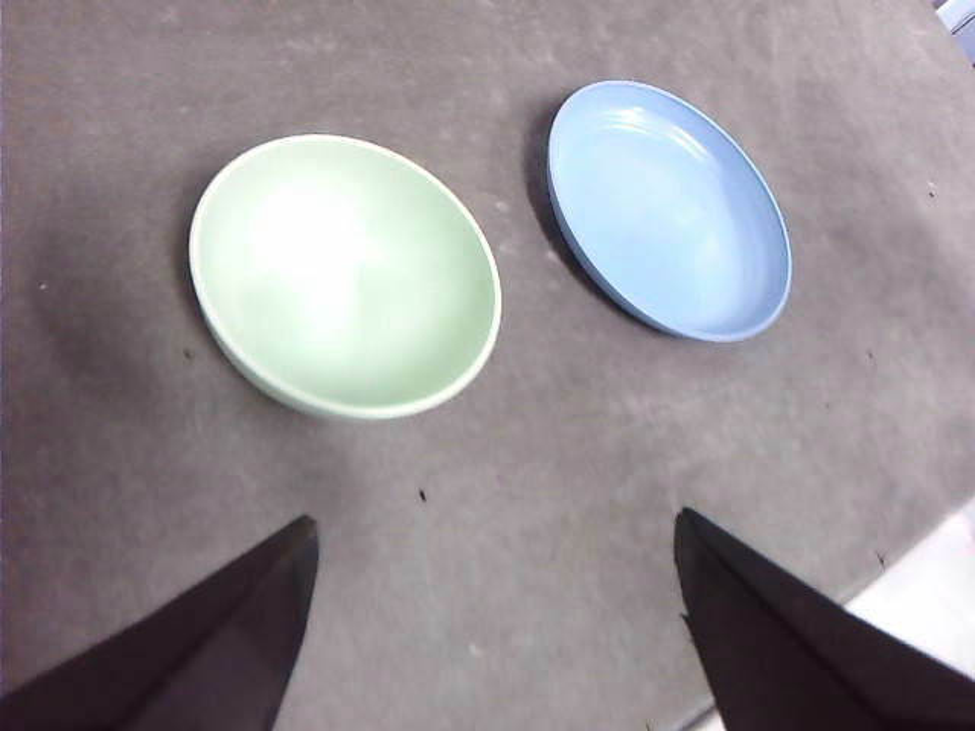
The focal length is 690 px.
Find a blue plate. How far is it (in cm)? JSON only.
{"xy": [668, 213], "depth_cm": 49.3}
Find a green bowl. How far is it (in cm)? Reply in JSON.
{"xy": [343, 270], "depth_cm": 35.0}
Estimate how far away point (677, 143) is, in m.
0.519
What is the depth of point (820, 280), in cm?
55.3
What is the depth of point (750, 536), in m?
0.418
